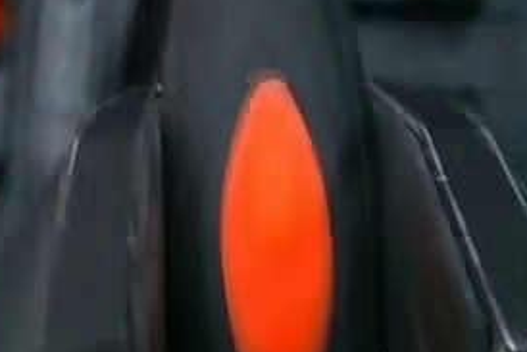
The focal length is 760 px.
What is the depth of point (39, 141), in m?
0.15
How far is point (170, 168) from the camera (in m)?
0.08
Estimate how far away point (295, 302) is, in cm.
7.2
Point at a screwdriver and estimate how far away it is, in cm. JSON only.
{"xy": [270, 256], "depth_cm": 7.3}
